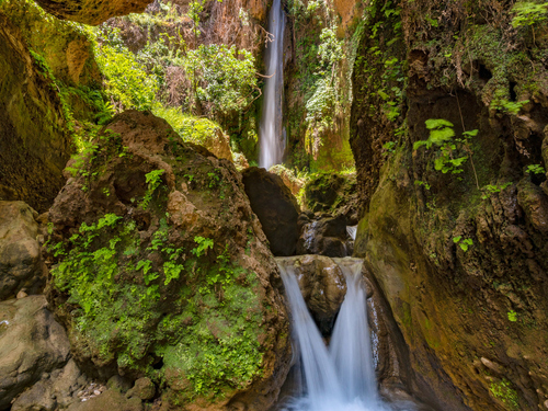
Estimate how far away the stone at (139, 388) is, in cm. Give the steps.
Opposite edges: (125, 393), (155, 393)
Physical size: about 34.4 cm
Size in the image = 155 - 125 = 30 px
Focal length: about 280 px
Depth = focal length * physical size / size in the image = 280 * 34.4 / 30 = 321.1 cm
